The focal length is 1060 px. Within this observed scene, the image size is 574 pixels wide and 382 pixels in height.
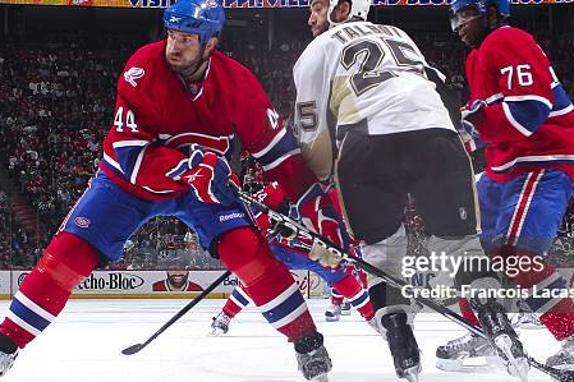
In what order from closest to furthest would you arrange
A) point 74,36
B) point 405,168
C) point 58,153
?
point 405,168, point 58,153, point 74,36

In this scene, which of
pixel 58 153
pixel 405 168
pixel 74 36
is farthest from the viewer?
pixel 74 36

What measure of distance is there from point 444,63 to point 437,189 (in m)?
18.0

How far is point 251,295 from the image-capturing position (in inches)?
145

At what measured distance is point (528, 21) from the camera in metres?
22.1

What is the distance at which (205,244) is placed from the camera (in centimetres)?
383

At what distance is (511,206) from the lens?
3.86 meters

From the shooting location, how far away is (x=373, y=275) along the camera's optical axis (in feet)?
11.6

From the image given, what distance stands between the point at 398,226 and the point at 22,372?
1.68 metres

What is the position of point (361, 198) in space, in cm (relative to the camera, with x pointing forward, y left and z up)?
(349, -25, -3)

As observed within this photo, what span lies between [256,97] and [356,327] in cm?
378

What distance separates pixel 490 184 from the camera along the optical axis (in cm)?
410

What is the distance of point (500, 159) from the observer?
158 inches

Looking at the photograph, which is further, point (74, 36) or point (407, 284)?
point (74, 36)

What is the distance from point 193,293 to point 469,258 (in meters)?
10.4

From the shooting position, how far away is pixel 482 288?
140 inches

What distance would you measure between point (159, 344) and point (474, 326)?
249 cm

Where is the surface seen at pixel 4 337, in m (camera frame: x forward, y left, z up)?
(3.60, 0.95, -0.50)

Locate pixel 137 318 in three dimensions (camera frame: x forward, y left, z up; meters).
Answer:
(8.91, 1.25, -1.07)

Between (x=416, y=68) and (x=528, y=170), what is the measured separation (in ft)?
2.03

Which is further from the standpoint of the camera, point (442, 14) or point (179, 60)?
point (442, 14)

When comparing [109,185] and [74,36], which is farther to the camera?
[74,36]

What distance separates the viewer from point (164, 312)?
10.1 meters
